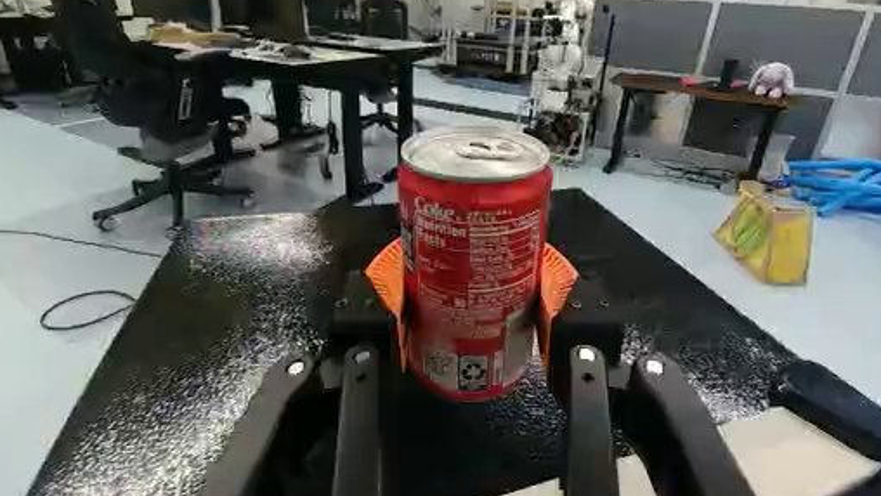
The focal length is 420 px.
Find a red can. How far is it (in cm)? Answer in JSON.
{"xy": [474, 224], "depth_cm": 13.6}
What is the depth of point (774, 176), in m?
2.880
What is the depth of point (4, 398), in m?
1.035
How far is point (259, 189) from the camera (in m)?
2.369
